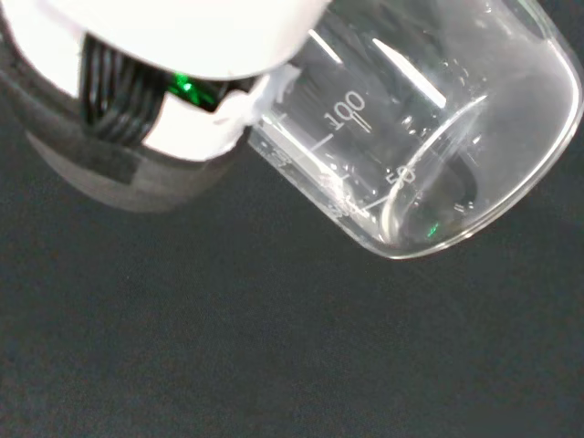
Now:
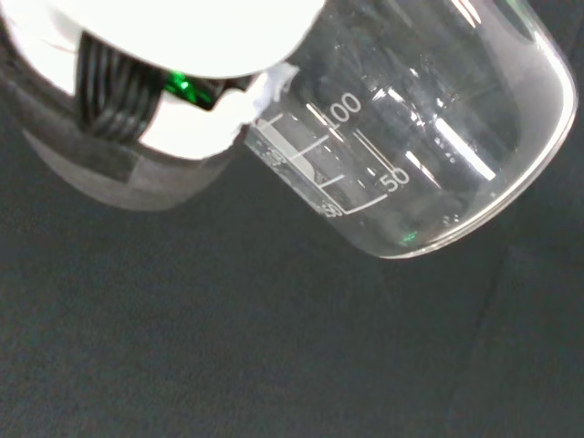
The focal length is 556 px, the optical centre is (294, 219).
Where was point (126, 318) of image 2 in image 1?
[169, 377]
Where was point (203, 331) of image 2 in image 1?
[254, 389]
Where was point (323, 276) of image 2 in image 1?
[388, 318]
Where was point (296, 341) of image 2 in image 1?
[365, 397]
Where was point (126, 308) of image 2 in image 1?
[168, 367]
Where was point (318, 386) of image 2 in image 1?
out of view
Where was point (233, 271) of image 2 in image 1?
[282, 319]
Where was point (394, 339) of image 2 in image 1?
[488, 391]
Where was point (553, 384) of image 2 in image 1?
out of view
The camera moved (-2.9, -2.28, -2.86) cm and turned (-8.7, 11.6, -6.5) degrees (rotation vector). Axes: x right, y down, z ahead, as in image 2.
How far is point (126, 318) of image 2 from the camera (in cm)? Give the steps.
Same point in image 1: (169, 377)
Lens distortion: small
Without the rotation = (169, 377) rotated by (8.7, -11.6, 6.5) degrees = (36, 275)
Shift in x = 36 - 126 = -90 px
Pixels from centre = 36 - 294 = -258 px
Depth = (focal length * move right - pixels from centre * move ahead) / shift = (556 * (-2.9) - (-258) * (-2.86)) / (-90) = (-1612.4 - 737.88) / (-90) = -2350.28 / (-90) = 26.1 cm
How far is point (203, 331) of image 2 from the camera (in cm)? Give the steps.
Same point in image 1: (254, 389)
Lens distortion: small
Without the rotation = (254, 389) rotated by (8.7, -11.6, 6.5) degrees = (126, 293)
Shift in x = 126 - 203 = -77 px
Pixels from centre = 126 - 294 = -168 px
Depth = (focal length * move right - pixels from centre * move ahead) / shift = (556 * (-2.9) - (-168) * (-2.86)) / (-77) = (-1612.4 - 480.48) / (-77) = -2092.88 / (-77) = 27.2 cm
